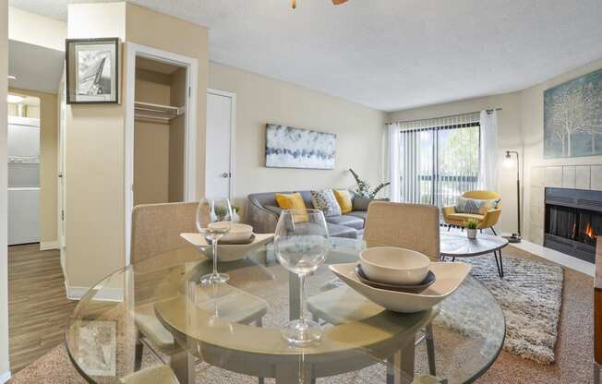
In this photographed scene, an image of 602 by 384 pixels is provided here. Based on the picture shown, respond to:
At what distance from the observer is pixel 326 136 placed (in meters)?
5.34

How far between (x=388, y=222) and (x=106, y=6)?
2837 mm

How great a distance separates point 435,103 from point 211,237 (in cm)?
613

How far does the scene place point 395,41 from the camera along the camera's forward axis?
10.5ft

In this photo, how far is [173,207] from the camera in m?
1.57

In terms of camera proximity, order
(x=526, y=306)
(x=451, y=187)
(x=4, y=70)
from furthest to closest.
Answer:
1. (x=451, y=187)
2. (x=526, y=306)
3. (x=4, y=70)

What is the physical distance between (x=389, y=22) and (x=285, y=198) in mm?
2333

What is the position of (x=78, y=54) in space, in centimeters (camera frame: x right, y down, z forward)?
(-186, -115, 254)

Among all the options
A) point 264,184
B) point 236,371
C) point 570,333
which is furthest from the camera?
point 264,184

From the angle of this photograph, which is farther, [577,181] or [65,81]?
[577,181]

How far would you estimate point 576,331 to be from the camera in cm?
208

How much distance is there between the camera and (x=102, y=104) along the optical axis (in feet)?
8.41

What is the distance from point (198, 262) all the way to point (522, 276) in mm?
3347

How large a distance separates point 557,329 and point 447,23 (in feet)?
8.70

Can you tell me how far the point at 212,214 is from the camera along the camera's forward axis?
3.49 feet

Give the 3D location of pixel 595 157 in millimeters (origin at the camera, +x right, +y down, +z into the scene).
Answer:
(3630, -426, 3756)

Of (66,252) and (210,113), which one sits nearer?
(66,252)

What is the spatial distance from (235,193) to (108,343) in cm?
338

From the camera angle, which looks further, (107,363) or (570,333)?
(570,333)

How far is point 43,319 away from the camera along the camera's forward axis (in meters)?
2.20

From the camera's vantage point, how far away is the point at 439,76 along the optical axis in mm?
4344

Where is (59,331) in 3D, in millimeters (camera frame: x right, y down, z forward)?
(-1621, 939, 2049)

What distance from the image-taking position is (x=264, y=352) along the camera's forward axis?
24.3 inches
